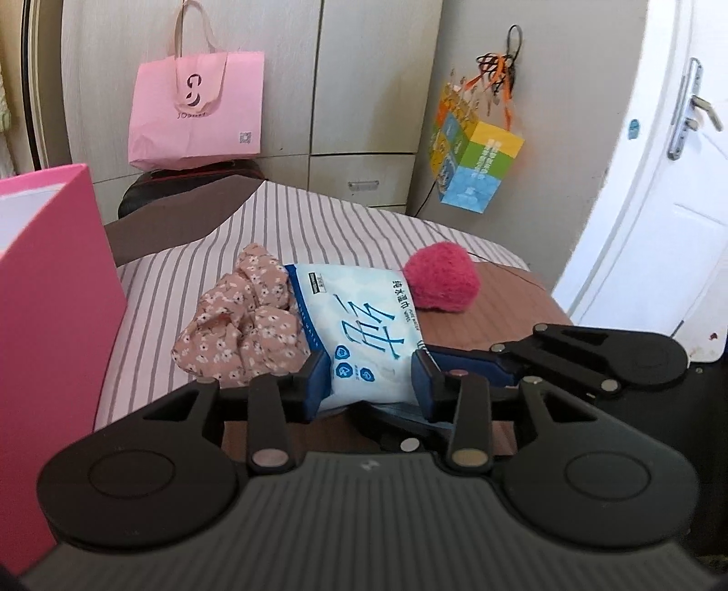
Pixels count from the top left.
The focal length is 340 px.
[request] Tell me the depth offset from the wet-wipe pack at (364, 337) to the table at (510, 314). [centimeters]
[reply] 9.9 cm.
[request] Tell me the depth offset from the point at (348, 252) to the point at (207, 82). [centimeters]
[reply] 30.0 cm.
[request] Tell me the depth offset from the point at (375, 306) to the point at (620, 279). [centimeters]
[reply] 42.4 cm.
